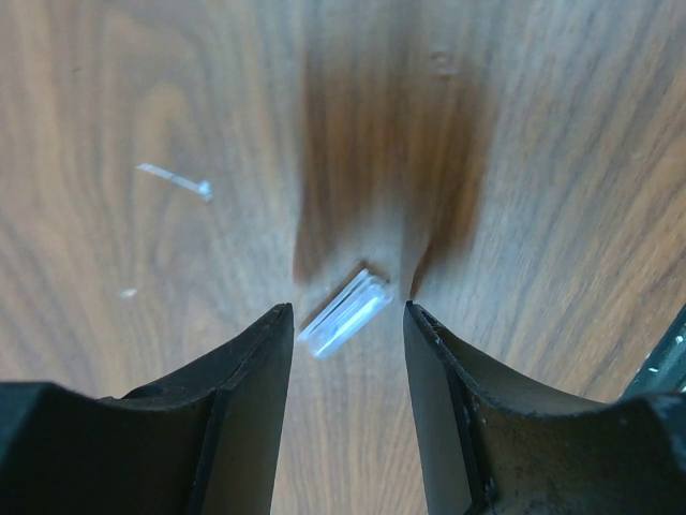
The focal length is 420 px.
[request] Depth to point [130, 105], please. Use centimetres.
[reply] Around 13 centimetres
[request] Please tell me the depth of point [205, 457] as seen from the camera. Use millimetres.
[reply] Around 63 millimetres
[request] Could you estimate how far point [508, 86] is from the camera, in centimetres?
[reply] Around 11 centimetres
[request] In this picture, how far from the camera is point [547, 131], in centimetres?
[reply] Around 12 centimetres
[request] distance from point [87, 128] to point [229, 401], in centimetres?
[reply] Around 11 centimetres
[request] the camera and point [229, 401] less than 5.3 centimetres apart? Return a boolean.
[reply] False
